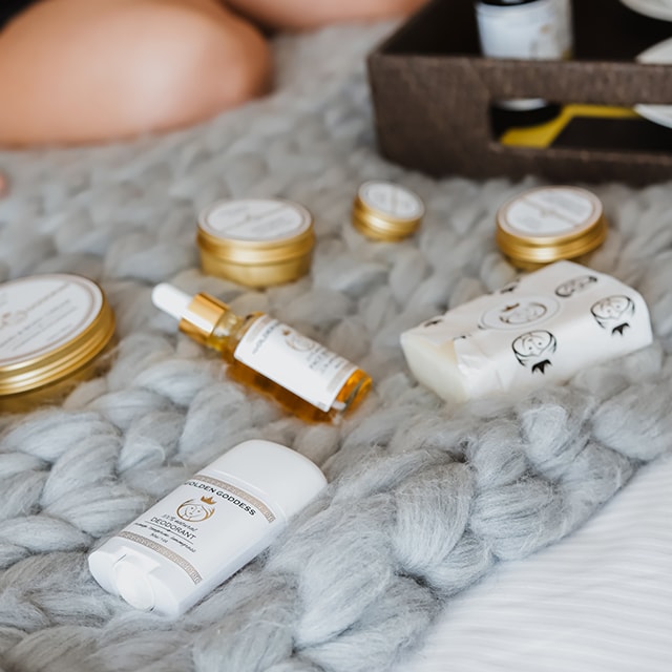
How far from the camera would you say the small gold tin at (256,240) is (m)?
about 0.673 m
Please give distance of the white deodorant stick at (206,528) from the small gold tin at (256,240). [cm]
about 18.1 cm
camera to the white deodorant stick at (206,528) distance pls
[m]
about 0.526 m
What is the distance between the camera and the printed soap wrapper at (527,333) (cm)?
about 59.1 cm
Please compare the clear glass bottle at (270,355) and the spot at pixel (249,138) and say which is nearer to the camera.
the clear glass bottle at (270,355)
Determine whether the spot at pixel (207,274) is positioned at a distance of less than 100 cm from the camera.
yep
